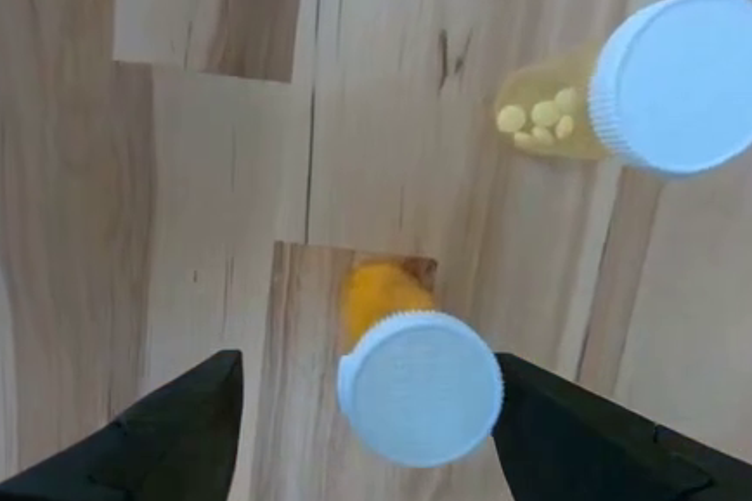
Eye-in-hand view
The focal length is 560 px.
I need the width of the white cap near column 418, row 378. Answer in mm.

Something like 25mm.

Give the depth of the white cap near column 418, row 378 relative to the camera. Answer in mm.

I'd say 89mm.

